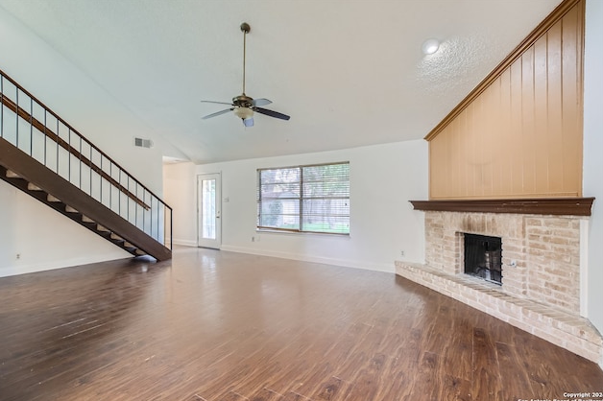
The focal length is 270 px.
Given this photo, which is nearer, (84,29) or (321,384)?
(321,384)

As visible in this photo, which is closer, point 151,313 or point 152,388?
point 152,388

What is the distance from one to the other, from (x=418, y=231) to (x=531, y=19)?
10.2ft

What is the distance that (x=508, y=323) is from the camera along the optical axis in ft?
9.68

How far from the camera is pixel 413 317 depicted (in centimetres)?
310

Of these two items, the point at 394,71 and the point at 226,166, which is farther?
the point at 226,166

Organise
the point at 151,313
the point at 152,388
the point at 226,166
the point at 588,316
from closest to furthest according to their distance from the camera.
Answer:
the point at 152,388, the point at 588,316, the point at 151,313, the point at 226,166

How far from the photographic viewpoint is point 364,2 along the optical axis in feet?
9.17

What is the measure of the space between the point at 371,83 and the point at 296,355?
11.3 feet

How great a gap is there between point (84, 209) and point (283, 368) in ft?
14.0

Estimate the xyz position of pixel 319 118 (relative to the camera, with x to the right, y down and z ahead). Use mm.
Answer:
(311, -1438, 4795)

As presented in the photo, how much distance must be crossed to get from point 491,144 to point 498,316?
2.07 m

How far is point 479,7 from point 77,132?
5.98m

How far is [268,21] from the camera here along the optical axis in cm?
324

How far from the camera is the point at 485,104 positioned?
357 centimetres

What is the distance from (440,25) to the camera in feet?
9.38

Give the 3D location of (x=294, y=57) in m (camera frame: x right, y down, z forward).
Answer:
(-0.10, -1.91, 3.64)

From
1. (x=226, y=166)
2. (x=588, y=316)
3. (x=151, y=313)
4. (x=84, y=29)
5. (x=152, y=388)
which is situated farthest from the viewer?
(x=226, y=166)

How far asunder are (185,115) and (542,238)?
19.8 feet

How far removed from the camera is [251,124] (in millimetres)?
3642

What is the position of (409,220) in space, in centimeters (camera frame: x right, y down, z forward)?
(192, 35, 487)

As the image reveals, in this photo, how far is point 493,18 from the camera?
8.96ft

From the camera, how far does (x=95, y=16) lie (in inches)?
157
